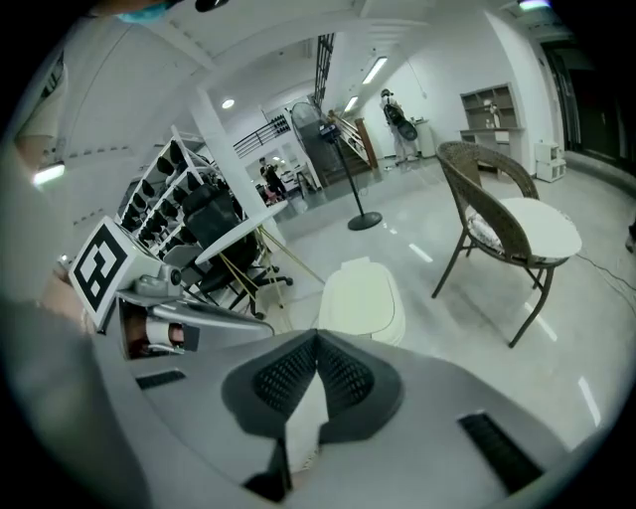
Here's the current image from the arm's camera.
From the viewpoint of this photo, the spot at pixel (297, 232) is 2.102 m away.
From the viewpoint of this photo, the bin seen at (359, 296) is 0.386 m away.
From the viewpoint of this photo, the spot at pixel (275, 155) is 5.041 m away.
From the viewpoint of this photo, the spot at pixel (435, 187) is 1.676 m away.
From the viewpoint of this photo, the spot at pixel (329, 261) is 1.304 m away.
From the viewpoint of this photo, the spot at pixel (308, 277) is 1.235 m away.
